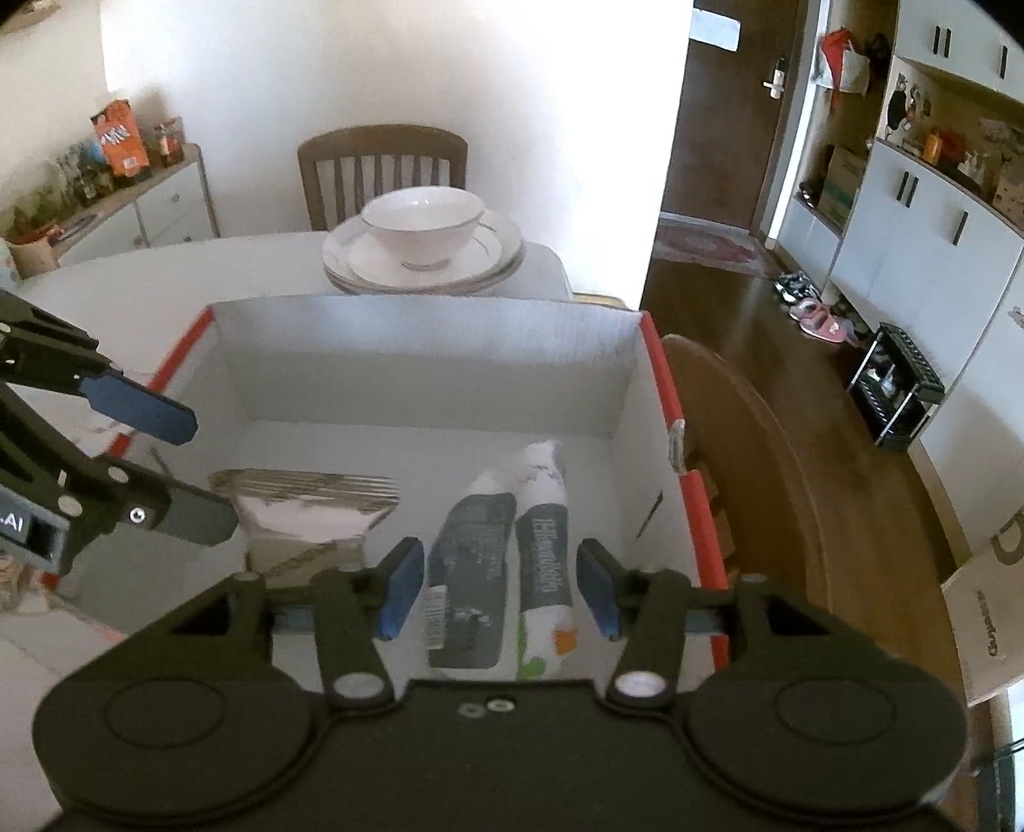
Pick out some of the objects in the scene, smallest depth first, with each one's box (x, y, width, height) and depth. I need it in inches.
- wooden chair: [663, 335, 168, 274]; 11.1 in
- white cardboard box: [76, 296, 649, 394]; 12.3 in
- white bowl: [362, 186, 123, 85]; 16.3 in
- white plate: [323, 211, 202, 83]; 17.0 in
- white plate: [348, 226, 154, 63]; 17.0 in
- white cabinet: [137, 165, 68, 77]; 35.2 in
- wooden chair: [298, 124, 170, 106]; 37.0 in
- black shoe rack: [847, 323, 98, 128]; 54.1 in
- pink shoe: [799, 307, 59, 39]; 70.8 in
- pink shoe: [788, 298, 40, 23]; 74.3 in
- brown door: [662, 0, 138, 228]; 80.9 in
- white cabinet: [778, 199, 62, 90]; 81.1 in
- red doormat: [652, 219, 131, 61]; 91.9 in

